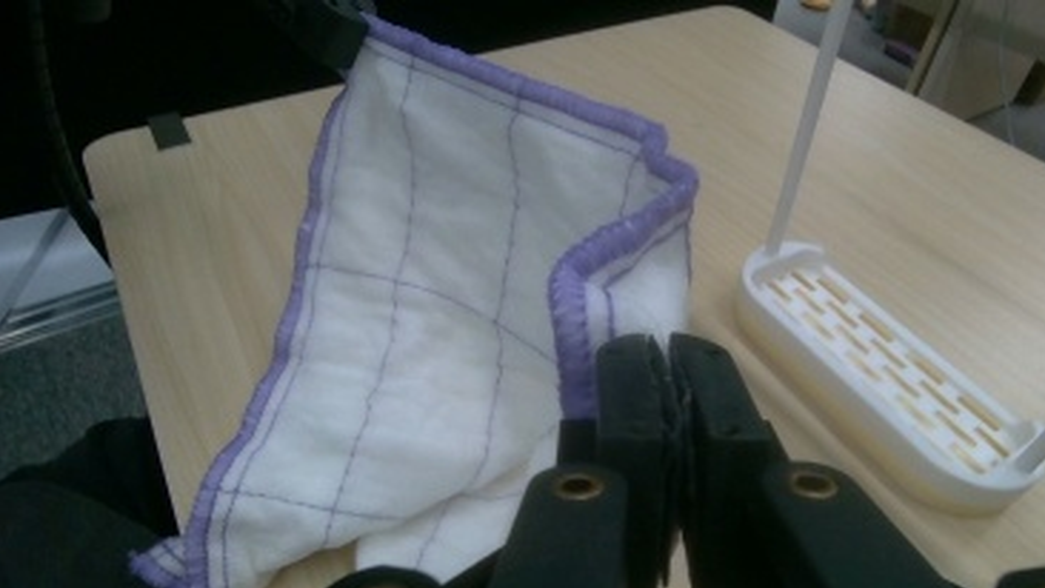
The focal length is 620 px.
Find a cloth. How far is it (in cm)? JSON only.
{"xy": [492, 235], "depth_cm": 20.9}
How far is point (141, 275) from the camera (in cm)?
33.0
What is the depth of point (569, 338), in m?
0.105
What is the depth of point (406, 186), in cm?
21.4
